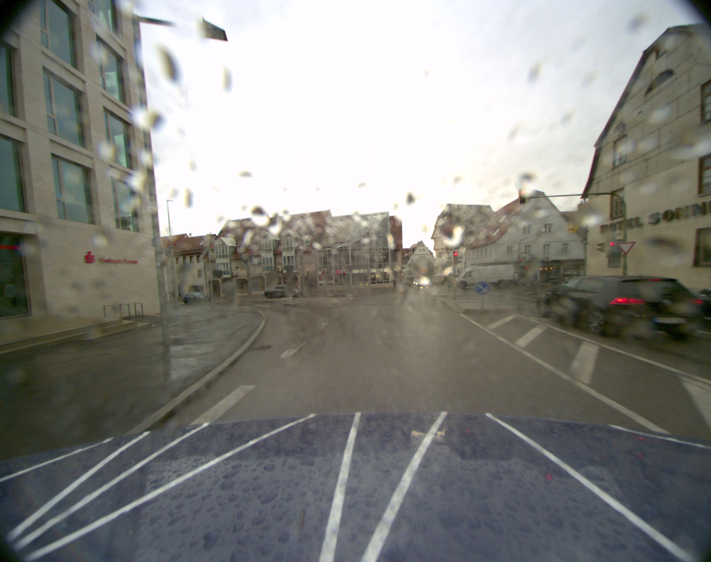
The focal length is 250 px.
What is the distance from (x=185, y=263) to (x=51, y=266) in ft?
140

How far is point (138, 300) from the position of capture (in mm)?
15649

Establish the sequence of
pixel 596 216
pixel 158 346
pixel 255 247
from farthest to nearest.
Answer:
pixel 255 247 → pixel 596 216 → pixel 158 346

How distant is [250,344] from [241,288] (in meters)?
44.4

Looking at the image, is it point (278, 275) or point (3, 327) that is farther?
point (278, 275)

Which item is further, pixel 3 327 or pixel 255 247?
pixel 255 247

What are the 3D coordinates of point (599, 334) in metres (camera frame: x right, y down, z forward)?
(5.85, 1.28, 5.96)

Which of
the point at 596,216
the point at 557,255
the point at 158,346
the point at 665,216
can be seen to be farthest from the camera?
the point at 557,255

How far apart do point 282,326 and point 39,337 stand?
22.7 ft

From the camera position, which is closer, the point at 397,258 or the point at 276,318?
the point at 276,318

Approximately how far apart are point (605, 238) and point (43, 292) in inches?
1188

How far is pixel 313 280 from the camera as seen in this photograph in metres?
50.5

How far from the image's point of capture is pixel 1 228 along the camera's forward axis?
9.85 metres

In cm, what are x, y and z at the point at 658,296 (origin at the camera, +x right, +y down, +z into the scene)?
(645, 32, 530)

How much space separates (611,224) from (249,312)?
23206 mm

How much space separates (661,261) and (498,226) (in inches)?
1054

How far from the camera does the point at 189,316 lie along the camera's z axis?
14.8 m

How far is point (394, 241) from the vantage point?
41587 mm

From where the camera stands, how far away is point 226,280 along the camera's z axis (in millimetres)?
49215

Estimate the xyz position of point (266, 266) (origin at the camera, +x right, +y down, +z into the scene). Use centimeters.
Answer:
(-1454, -232, 4162)

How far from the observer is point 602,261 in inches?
651

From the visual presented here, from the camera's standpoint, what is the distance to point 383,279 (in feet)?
127

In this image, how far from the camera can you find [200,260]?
47.5 meters
